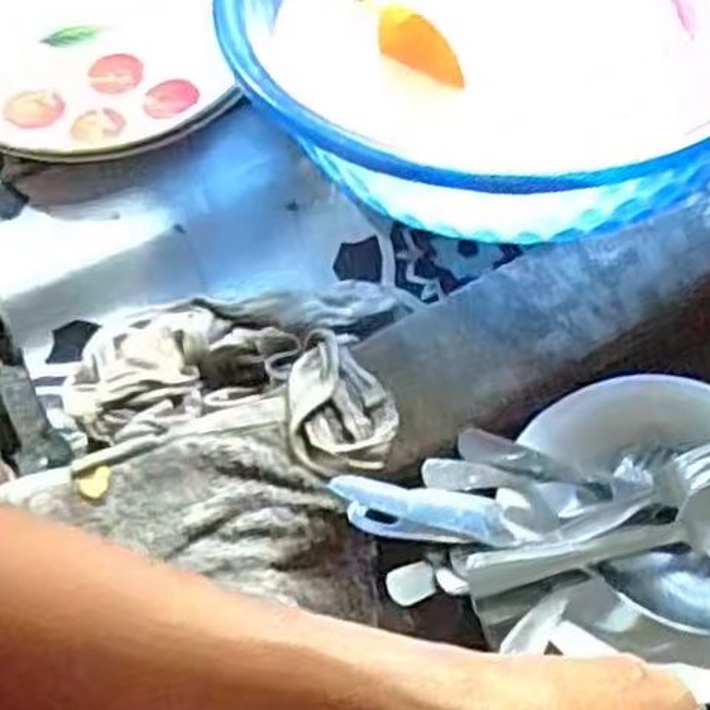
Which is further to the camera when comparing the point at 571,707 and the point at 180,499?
the point at 180,499

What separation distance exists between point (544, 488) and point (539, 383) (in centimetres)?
5.7

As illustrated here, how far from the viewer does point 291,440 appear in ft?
1.59

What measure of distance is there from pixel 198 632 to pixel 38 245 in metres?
0.34

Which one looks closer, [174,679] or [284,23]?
[174,679]

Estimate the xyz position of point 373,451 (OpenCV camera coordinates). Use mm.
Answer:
(10, 47, 482)

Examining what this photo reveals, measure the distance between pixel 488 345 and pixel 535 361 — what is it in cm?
2.7

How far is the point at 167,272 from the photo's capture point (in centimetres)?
59.3

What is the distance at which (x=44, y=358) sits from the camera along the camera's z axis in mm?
590

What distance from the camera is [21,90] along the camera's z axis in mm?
652

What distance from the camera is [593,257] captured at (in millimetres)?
534

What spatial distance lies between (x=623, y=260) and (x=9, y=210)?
369 mm

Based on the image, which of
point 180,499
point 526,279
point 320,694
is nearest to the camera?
point 320,694

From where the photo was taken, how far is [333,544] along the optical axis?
484mm

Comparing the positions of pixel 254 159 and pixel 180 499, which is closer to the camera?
pixel 180 499

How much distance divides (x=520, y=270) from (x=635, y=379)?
0.09m

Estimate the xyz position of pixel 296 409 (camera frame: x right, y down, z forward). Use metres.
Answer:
(-0.028, 0.026, 0.491)

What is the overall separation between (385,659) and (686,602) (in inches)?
8.41

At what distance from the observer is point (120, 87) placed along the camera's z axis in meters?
0.63

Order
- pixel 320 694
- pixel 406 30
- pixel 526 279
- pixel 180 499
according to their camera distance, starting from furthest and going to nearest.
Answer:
pixel 406 30
pixel 526 279
pixel 180 499
pixel 320 694

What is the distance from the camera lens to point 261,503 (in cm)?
48.1

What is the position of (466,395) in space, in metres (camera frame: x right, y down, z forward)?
(0.060, 0.021, 0.509)

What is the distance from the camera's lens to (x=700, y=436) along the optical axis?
0.52 metres
